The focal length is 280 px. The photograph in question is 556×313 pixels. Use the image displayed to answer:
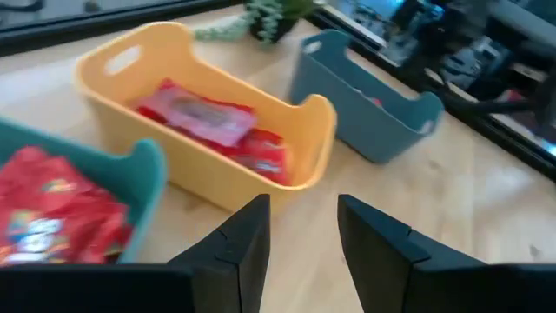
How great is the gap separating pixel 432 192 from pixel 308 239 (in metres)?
0.222

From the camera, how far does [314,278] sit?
249 millimetres

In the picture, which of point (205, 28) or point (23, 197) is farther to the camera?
point (205, 28)

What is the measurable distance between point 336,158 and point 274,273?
0.175 metres

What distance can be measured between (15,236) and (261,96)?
23.2 cm

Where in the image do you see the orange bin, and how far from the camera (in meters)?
(204, 113), 0.285 meters

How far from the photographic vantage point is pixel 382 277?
0.070m

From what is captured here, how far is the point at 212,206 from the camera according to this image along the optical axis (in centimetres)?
25.8

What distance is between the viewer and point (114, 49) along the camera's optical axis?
236mm

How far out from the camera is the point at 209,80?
317 mm

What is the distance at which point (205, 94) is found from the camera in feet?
1.071

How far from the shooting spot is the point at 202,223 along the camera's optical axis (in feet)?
0.800

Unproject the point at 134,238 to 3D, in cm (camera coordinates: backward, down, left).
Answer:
(-14.6, 4.1, 7.7)

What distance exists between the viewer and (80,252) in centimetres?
16.2

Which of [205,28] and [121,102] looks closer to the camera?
[121,102]

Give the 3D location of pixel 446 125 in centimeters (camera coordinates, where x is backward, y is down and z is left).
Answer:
(-54.1, -6.6, -32.2)

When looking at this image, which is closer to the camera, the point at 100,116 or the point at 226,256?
the point at 226,256
